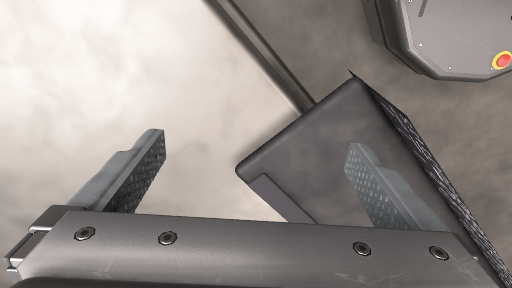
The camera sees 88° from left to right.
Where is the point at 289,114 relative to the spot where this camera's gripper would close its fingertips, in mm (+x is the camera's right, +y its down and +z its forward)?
(34, -34, 109)

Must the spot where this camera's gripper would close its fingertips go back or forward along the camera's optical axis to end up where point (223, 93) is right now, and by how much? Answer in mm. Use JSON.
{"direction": "forward", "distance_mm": 98}

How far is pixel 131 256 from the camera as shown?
63 mm

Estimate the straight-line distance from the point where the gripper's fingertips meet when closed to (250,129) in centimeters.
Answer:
11.9

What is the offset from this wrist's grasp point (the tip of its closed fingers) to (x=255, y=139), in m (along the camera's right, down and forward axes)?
(-0.001, -0.009, 0.123)

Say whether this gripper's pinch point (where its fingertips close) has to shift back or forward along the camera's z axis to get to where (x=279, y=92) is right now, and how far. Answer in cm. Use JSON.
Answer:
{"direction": "forward", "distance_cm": 9.8}

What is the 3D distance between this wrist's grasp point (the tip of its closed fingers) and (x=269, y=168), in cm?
12.2

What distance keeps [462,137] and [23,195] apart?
1.40m

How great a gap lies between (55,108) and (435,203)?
42.3cm

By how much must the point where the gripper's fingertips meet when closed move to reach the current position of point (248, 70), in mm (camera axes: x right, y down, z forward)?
(-8, -73, 87)

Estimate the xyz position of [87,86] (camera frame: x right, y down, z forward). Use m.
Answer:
(-0.163, -0.056, 0.259)

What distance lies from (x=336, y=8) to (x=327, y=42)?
108 mm

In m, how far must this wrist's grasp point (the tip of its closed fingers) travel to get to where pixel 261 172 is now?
0.12

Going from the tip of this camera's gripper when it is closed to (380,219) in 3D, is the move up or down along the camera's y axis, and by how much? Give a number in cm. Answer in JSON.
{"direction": "down", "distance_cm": 3.0}

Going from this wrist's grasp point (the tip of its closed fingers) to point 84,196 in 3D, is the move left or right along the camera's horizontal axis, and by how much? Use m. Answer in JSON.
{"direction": "left", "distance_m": 0.064}

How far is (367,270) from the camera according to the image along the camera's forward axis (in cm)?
6.4

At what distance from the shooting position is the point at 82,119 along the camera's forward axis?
27.6cm

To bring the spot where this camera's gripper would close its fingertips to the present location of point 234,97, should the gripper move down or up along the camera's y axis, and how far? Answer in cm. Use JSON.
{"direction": "up", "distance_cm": 5.0}

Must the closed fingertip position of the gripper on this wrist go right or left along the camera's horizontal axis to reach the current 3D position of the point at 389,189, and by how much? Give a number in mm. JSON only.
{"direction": "right", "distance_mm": 59}

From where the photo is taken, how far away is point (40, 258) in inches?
2.37
